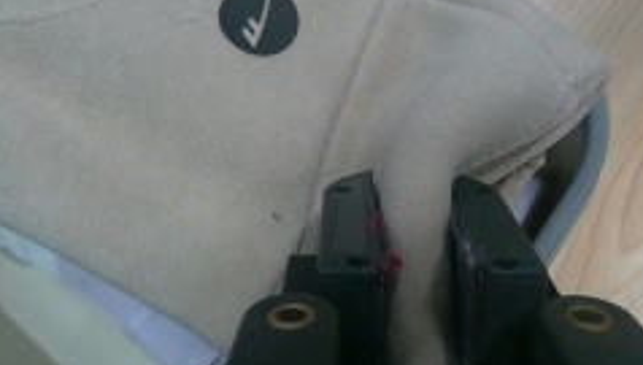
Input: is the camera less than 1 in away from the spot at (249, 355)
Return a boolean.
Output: False
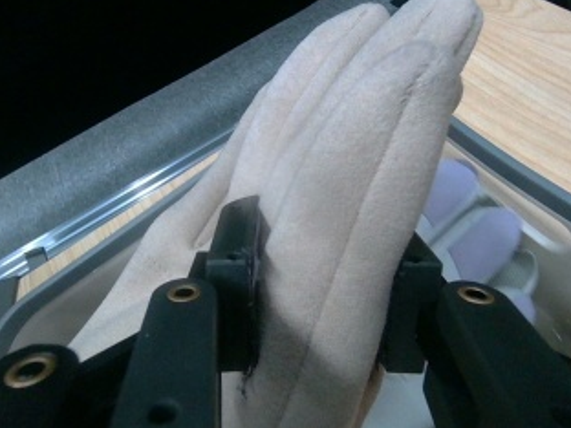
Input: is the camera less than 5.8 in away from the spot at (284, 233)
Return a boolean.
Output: True
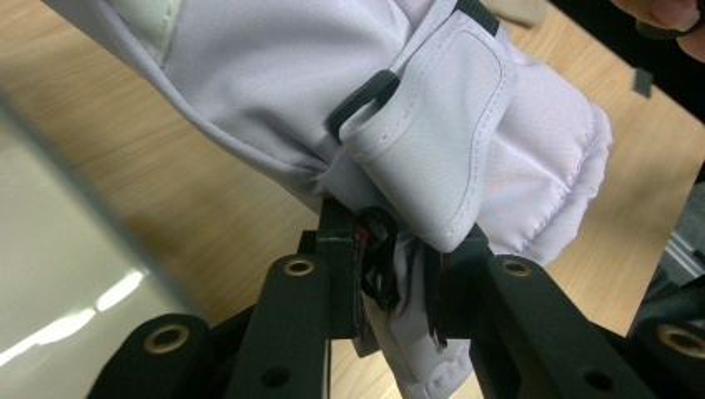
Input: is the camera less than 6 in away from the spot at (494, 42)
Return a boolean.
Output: True
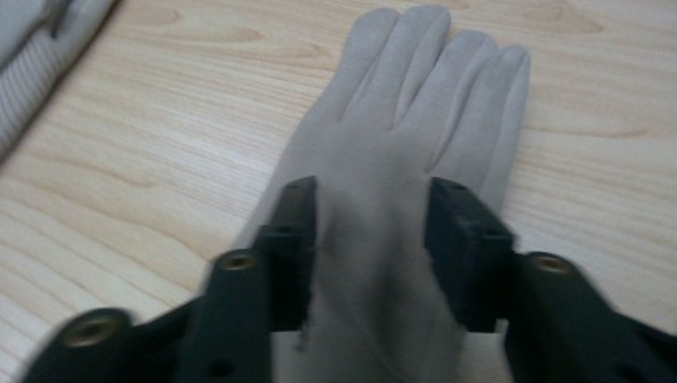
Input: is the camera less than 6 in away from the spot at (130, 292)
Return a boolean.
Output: True
